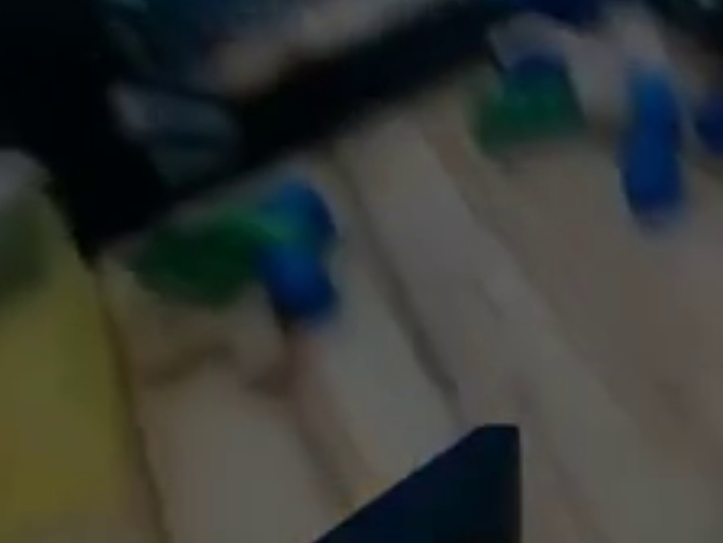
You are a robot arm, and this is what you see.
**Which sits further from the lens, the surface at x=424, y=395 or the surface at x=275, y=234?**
The surface at x=275, y=234.

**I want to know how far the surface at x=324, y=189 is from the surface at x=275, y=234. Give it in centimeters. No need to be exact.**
8 cm.

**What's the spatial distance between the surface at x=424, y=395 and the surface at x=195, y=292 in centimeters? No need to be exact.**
15 cm.

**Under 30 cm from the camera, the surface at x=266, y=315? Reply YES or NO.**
NO.

